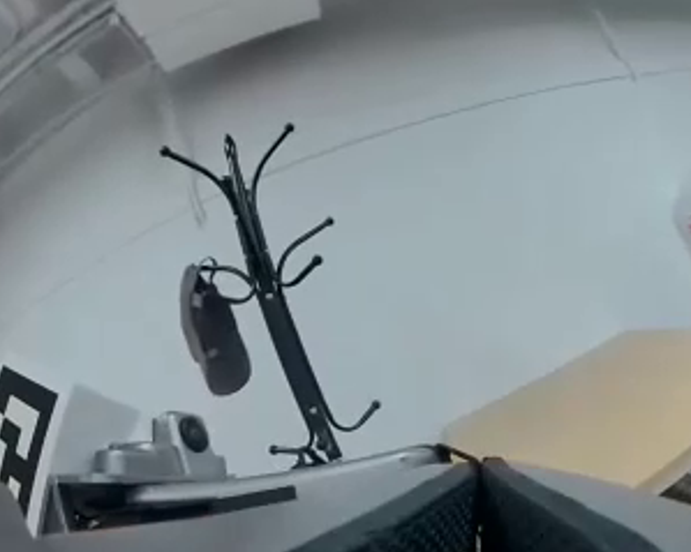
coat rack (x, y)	(266, 296)
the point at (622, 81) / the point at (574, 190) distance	94 centimeters
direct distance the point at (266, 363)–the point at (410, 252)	81 centimeters
